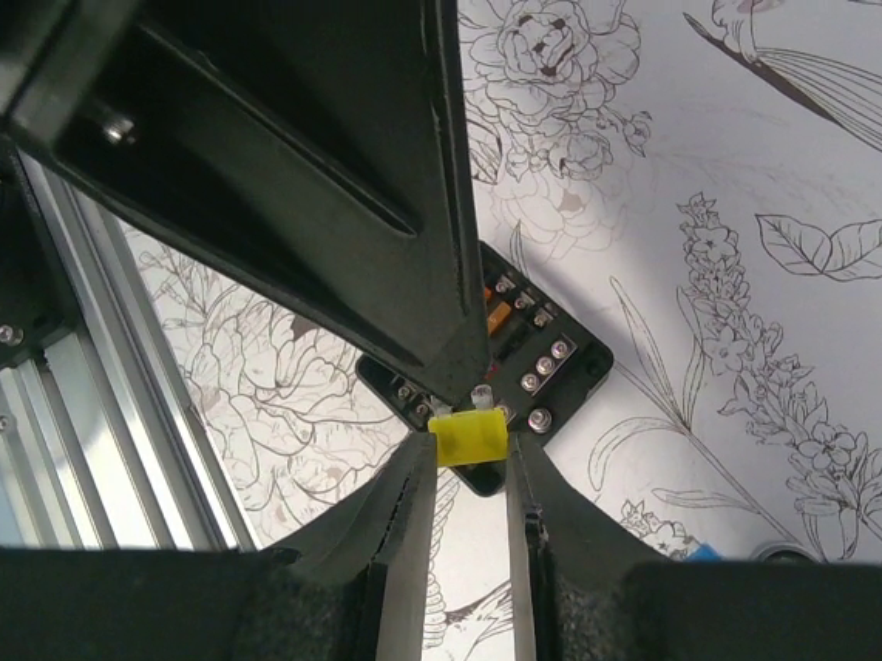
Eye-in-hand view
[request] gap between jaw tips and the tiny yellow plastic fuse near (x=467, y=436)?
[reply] 0.2 in
